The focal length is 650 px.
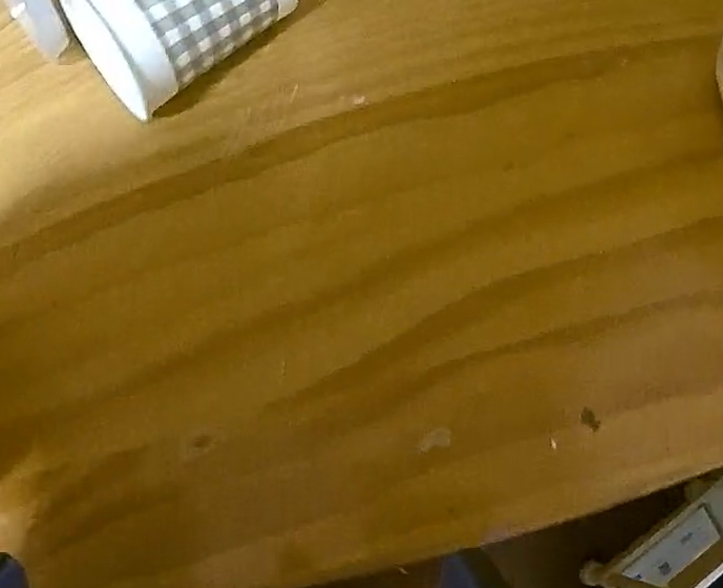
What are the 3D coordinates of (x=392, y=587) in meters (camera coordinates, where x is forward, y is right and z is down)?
(0.863, 0.056, 0.415)

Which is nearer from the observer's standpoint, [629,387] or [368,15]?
[629,387]

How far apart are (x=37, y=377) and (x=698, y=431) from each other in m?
0.257

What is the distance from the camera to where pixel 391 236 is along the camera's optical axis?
24.3 centimetres

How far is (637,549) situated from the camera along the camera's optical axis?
73.4 centimetres

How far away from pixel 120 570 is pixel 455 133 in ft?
0.699

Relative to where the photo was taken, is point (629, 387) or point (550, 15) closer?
point (629, 387)

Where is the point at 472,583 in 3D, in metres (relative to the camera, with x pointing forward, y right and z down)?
(0.100, 0.020, 0.047)

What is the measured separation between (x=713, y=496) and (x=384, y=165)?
727 mm

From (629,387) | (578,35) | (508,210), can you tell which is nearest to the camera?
(629,387)

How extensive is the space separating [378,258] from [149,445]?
0.109m

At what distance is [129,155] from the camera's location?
0.271m

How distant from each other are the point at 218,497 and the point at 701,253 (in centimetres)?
20.5

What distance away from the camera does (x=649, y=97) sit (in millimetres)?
255

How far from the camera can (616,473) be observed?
205mm

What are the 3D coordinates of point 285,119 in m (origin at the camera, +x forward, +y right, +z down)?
(0.267, -0.030, -0.074)

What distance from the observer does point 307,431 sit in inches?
8.71

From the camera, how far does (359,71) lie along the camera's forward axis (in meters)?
0.272

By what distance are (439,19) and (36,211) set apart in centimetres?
20.4

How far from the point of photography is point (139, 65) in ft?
0.750

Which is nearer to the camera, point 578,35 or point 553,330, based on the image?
point 553,330

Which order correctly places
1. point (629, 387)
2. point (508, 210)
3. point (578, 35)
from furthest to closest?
point (578, 35) > point (508, 210) > point (629, 387)

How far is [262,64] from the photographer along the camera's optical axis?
0.279 meters
